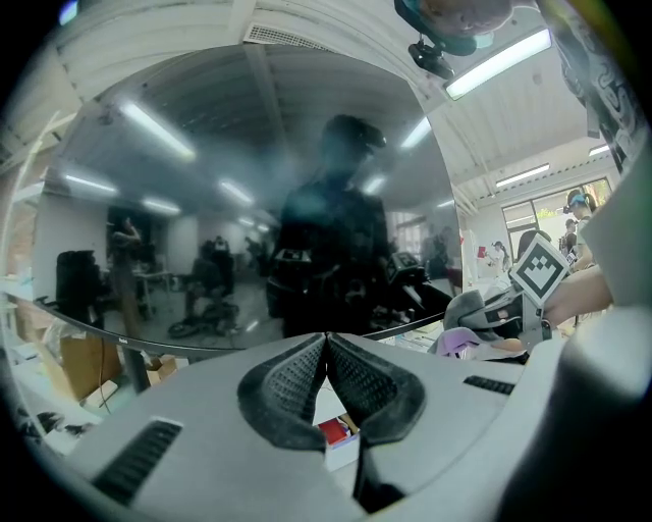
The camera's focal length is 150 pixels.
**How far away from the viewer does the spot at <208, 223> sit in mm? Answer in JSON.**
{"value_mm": 176}

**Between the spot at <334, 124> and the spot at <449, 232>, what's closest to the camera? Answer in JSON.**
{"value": "spot at <334, 124>"}

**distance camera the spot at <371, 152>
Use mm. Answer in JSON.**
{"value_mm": 231}

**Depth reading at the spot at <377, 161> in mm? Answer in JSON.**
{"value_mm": 234}

